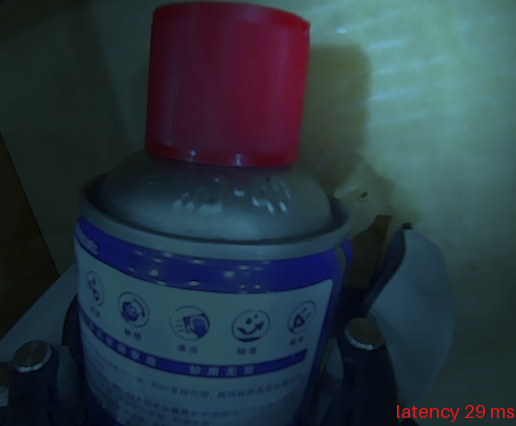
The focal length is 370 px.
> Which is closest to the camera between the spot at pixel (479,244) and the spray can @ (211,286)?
The spray can @ (211,286)
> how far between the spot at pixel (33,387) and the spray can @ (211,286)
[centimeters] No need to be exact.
5cm
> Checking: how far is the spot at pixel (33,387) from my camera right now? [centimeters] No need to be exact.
7cm
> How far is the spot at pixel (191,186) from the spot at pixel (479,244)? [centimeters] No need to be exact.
9cm
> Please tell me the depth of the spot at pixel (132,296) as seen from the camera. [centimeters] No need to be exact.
6cm
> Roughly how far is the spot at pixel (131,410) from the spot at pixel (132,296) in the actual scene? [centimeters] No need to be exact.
3cm
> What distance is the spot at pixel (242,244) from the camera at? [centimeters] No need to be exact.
6cm
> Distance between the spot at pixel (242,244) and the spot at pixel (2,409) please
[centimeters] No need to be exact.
7cm
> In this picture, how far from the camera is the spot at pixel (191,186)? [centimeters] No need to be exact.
7cm
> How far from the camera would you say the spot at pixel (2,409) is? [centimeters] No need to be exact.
7cm
